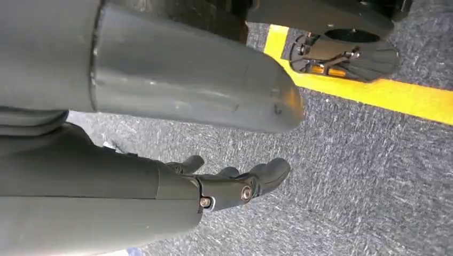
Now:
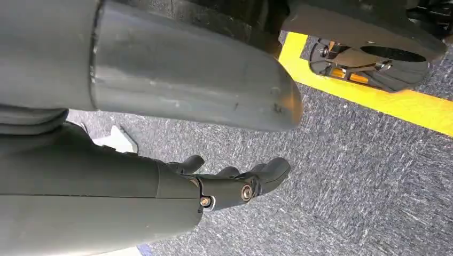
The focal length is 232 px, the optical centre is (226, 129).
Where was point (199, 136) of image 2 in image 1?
[191, 143]
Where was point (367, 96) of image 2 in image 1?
[346, 88]
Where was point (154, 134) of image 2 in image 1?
[146, 146]
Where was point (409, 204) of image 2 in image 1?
[396, 187]
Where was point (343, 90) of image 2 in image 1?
[323, 85]
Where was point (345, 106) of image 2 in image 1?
[327, 100]
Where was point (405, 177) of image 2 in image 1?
[389, 161]
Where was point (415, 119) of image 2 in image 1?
[391, 105]
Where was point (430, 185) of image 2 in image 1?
[412, 166]
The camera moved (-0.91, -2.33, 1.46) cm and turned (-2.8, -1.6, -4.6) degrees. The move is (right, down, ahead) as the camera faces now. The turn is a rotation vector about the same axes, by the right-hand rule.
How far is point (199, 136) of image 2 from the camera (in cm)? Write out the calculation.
Same point in image 1: (191, 143)
Lens distortion: small
Corrected for the turn = (191, 143) rotated by (2.8, 1.6, 4.6) degrees = (197, 129)
Shift in y = 129 - 136 = -7 px, too small to triangulate
Estimated depth: about 83.6 cm
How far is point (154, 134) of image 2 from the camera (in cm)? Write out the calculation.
Same point in image 1: (146, 146)
Lens distortion: small
Corrected for the turn = (146, 146) rotated by (2.8, 1.6, 4.6) degrees = (153, 128)
Shift in y = 128 - 134 = -6 px, too small to triangulate
Estimated depth: about 101.9 cm
